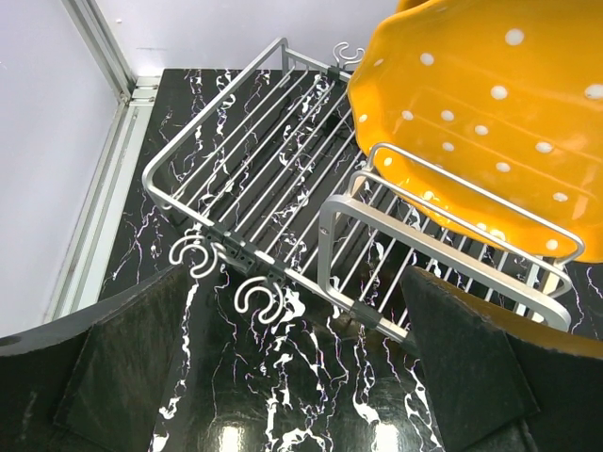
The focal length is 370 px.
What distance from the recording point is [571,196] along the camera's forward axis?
0.208m

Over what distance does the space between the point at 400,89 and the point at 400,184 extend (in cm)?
8.2

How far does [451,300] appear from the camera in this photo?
105 mm

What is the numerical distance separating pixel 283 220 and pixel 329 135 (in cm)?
16.3

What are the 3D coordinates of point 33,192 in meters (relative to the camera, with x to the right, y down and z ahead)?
(-0.335, -0.046, 0.451)

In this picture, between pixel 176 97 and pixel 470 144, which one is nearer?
pixel 470 144

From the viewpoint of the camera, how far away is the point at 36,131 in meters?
0.453

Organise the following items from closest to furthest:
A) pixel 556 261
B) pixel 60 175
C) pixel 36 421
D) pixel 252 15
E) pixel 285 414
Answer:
pixel 36 421 → pixel 556 261 → pixel 285 414 → pixel 60 175 → pixel 252 15

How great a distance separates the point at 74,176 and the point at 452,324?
0.578 metres

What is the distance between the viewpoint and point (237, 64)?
62.2 cm

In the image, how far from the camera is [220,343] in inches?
16.45

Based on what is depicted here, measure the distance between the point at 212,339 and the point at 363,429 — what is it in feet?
0.622

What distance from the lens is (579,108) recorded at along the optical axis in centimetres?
16.9

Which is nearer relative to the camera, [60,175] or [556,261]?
[556,261]

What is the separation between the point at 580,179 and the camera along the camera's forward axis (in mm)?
195

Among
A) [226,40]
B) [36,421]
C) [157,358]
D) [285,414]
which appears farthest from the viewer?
[226,40]

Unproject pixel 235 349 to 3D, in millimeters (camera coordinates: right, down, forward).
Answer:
(-76, 136, 414)

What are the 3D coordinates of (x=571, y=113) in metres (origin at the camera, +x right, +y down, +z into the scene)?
(0.128, -0.055, 0.173)

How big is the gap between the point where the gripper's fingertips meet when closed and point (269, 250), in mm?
324

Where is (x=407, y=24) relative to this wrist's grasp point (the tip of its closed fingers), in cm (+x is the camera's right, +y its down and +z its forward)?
(5.2, -11.8, 2.6)

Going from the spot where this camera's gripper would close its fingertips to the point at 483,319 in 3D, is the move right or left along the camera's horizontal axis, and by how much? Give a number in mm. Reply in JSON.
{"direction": "right", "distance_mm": 46}

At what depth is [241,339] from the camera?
1.378 feet

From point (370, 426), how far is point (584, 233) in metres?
0.275

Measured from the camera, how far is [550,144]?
192 millimetres

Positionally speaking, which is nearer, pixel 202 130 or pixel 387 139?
pixel 387 139

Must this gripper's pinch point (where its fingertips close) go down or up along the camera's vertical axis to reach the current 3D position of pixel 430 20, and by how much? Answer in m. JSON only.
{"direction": "up", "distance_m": 0.117}

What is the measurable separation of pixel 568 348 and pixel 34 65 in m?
0.581
